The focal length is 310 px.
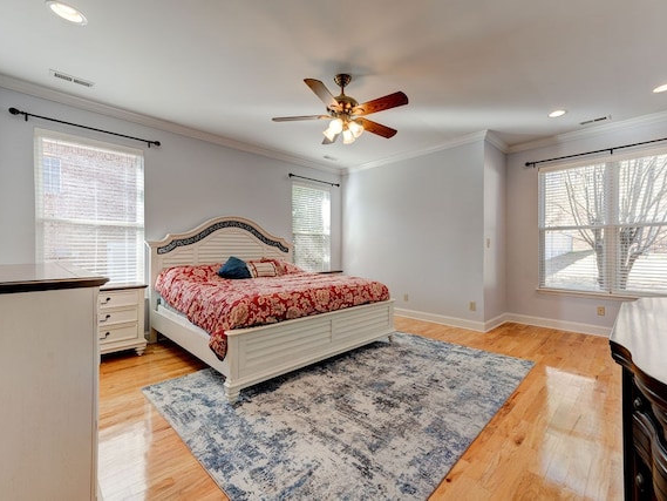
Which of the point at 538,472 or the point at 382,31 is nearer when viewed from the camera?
the point at 538,472

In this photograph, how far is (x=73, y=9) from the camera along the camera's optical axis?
202 centimetres

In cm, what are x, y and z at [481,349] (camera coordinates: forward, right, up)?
(328, 162, -108)

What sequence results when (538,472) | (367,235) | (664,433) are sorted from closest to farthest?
(664,433) → (538,472) → (367,235)

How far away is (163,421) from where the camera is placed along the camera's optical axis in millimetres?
2053

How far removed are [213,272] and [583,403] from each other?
12.3 feet

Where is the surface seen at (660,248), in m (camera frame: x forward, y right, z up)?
(3.28, 3.72, 0.03)

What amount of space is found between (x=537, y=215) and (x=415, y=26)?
329 cm

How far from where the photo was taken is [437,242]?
173 inches

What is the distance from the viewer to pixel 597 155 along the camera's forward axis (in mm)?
3660

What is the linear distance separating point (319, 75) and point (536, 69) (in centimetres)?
180

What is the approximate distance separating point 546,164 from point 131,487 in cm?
517

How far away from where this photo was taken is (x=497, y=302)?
4.24 meters

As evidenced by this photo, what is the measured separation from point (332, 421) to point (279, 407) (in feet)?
1.35

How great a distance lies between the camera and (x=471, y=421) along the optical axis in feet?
6.36

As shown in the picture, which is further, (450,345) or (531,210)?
(531,210)

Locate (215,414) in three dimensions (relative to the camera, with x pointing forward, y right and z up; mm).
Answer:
(2104, -781, -1096)

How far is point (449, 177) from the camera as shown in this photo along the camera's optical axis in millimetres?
4258

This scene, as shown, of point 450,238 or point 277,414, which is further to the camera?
point 450,238

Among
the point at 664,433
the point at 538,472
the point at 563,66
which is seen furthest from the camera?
the point at 563,66

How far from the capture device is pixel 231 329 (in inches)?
90.4

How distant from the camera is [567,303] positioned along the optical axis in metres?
3.90

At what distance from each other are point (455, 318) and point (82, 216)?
4.57 meters
